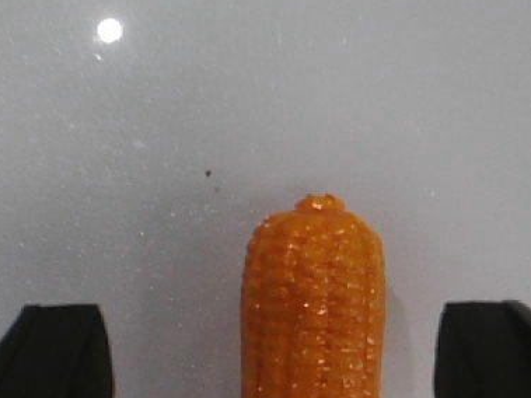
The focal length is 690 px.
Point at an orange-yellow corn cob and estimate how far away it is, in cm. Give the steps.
Pixel: (314, 268)
Edge pixels: (243, 358), (380, 362)
Size in the image = √((380 − 243)² + (362 − 358)²) = 137 px
True size ≈ 3.9 cm
Distance = focal length × true size ÷ size in the image = 690 × 3.9 ÷ 137 = 19.6 cm
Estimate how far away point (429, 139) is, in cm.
25.7
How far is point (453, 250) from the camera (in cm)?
24.5
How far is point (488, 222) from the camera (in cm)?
24.8
